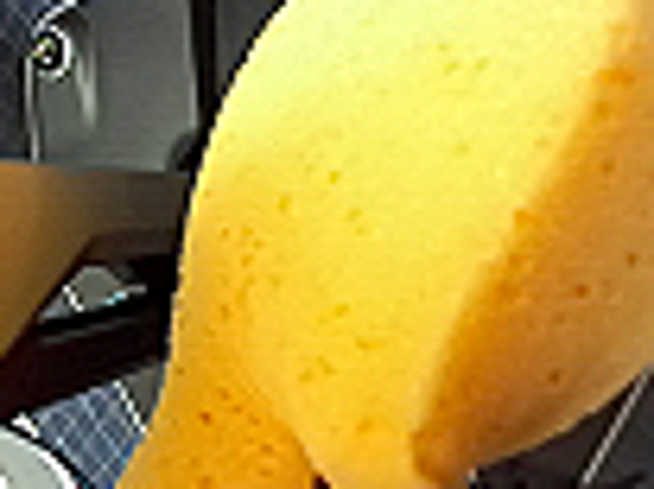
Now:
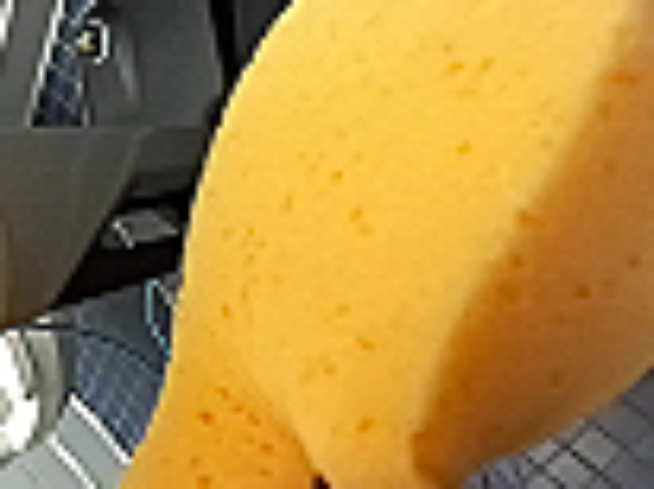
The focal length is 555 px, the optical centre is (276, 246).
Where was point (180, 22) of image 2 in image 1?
[156, 45]
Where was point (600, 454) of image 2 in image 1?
out of view
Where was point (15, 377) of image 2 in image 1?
out of view
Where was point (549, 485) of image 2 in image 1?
out of view
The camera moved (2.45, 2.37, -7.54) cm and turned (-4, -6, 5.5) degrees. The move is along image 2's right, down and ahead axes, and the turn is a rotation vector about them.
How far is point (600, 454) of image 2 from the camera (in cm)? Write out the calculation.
Match in image 1: out of view, so can't triangulate
Depth by eye ~ 60.6 cm
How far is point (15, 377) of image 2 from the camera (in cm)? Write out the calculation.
Match in image 1: out of view, so can't triangulate
Depth by eye ~ 68.6 cm
